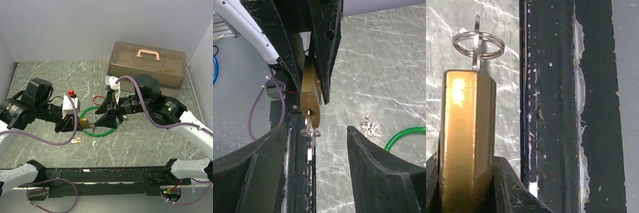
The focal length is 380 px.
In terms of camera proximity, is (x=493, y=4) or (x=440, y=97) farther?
(x=493, y=4)

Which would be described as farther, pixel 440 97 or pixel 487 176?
pixel 440 97

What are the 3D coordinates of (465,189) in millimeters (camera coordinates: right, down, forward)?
(-18, 22, 96)

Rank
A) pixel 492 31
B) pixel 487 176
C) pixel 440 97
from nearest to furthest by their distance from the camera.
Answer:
pixel 487 176 → pixel 440 97 → pixel 492 31

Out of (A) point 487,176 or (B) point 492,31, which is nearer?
(A) point 487,176

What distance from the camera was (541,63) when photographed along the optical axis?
0.488 metres

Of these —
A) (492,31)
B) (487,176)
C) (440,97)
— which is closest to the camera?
(487,176)

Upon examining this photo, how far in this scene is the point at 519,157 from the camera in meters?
0.454

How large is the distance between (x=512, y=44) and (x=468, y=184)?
1.329ft

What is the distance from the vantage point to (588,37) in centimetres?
50.8

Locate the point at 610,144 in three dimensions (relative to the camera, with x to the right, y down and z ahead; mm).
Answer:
(95, 48, 477)

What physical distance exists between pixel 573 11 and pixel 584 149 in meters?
0.186

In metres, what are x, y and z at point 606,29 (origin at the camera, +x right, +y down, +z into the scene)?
(0.096, -0.102, 0.516)

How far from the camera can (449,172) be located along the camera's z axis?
9.6 centimetres

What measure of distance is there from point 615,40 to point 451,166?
44.9 centimetres

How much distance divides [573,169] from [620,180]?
0.193 ft

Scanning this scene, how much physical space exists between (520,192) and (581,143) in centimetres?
37.2

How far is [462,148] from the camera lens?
0.096 metres

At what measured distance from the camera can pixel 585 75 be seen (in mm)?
493

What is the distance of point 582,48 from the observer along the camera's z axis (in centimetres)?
50.0

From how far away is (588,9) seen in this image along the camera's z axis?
1.700ft

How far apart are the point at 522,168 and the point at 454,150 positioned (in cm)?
36.4

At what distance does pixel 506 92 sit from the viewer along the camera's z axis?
47.2 centimetres
